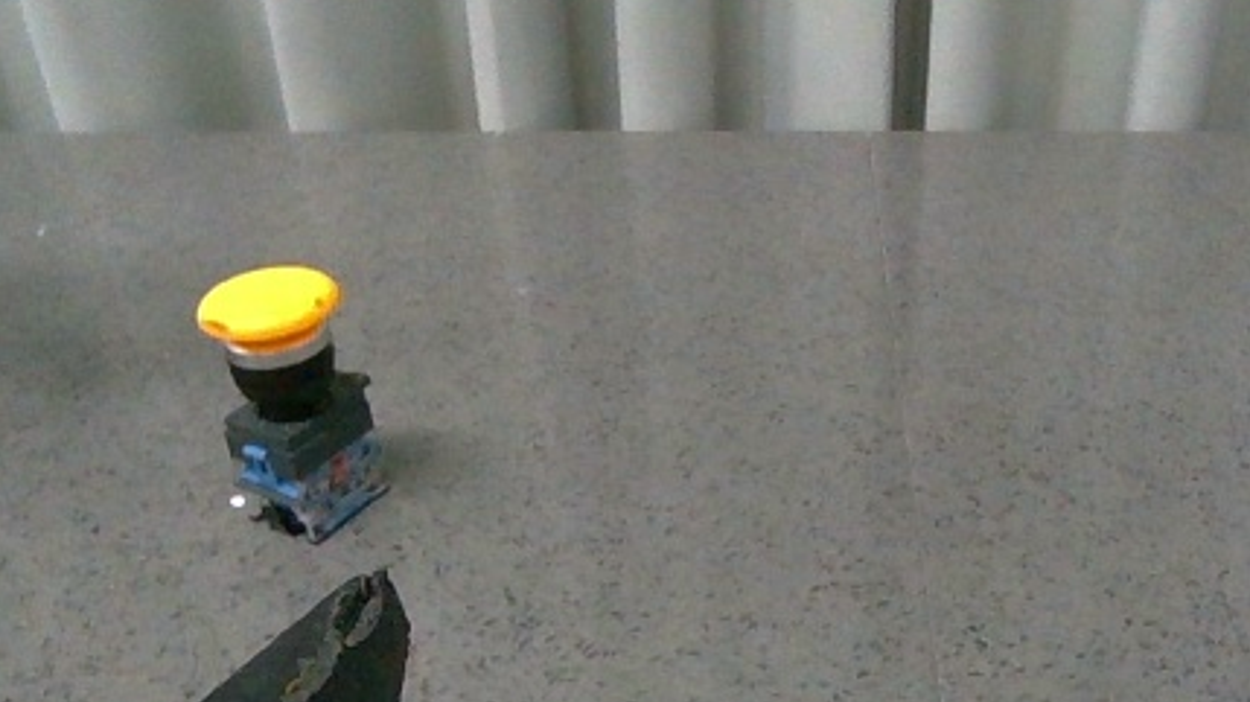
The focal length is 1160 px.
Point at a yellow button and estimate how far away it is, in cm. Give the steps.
Position in the image: (260, 313)
Opposite edges: (199, 308), (336, 308)
Size in the image = 336 - 199 = 137 px
True size ≈ 3.8 cm
Distance = focal length * true size / size in the image = 1160 * 3.8 / 137 = 32.2 cm
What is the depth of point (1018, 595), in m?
0.332
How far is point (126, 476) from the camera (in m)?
0.385
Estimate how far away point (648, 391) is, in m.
0.426
